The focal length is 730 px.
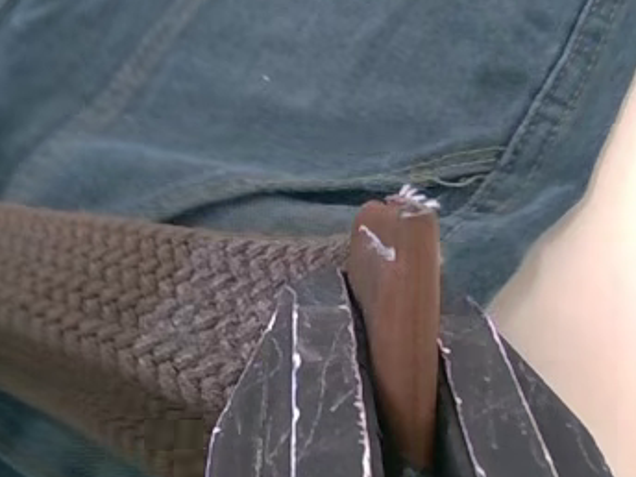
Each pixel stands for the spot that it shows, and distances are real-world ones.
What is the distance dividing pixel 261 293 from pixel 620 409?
11.2cm

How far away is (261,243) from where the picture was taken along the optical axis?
0.12 m

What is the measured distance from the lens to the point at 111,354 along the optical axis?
0.12 meters

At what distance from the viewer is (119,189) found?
23.3cm

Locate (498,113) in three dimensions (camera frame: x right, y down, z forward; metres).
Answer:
(0.055, -0.038, 0.222)

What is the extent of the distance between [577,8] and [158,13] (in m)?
0.16

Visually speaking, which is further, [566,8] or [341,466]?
[566,8]

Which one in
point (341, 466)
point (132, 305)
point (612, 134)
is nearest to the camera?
point (341, 466)

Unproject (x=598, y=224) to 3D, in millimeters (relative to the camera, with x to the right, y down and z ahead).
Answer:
(81, -4, 208)

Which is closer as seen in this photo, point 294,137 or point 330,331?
point 330,331

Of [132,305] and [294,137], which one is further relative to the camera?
[294,137]

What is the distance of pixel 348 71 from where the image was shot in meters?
0.25

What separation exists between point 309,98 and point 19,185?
10.3cm

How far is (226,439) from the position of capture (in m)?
0.07

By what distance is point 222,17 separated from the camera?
27.3 cm

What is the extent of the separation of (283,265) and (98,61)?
0.19m

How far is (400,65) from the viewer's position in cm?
24.1

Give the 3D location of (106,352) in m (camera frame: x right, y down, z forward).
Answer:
(-0.035, 0.019, 0.120)

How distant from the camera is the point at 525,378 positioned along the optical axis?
7.3 centimetres

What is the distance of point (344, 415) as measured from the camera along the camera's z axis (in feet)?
0.21

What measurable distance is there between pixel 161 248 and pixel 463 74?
0.14 m

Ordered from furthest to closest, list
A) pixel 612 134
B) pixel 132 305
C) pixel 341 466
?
pixel 612 134 → pixel 132 305 → pixel 341 466

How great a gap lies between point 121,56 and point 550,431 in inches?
9.59
